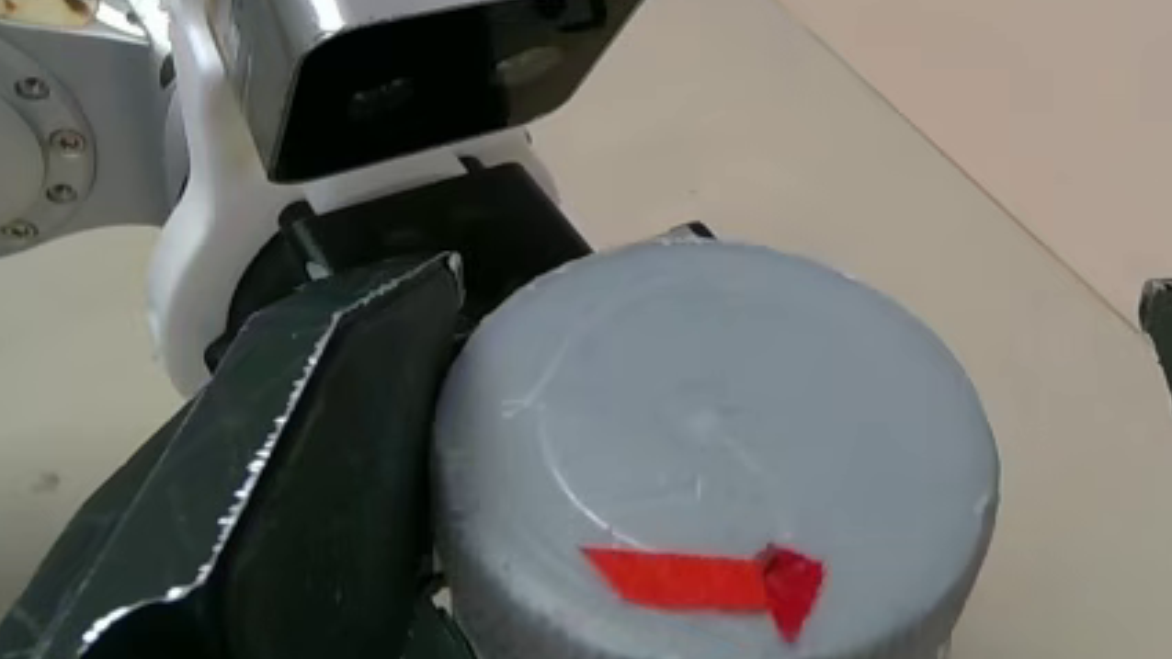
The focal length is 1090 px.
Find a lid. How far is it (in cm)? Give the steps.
Position in the image: (718, 464)
Edges: (438, 425), (968, 594)
Apparent size = sqrt((968 - 438)**2 + (594 - 425)**2) = 556 px
Real size ~ 4.2 cm
Distance = focal length * real size / apparent size = 1090 * 4.2 / 556 = 8.2 cm
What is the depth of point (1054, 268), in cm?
40.6
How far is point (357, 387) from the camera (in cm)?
7.1
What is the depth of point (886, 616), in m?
0.07
